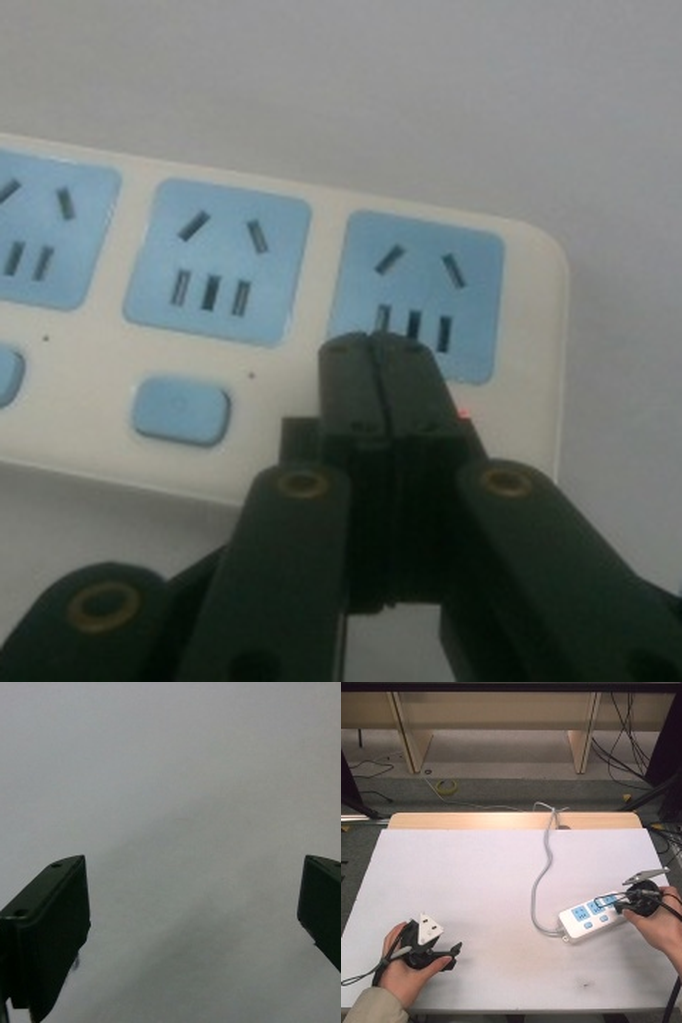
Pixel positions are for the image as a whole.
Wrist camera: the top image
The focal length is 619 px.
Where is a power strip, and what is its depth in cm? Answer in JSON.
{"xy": [140, 300], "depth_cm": 12.5}
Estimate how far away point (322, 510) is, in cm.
6.8
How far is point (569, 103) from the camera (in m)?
0.179
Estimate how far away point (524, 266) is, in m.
0.130
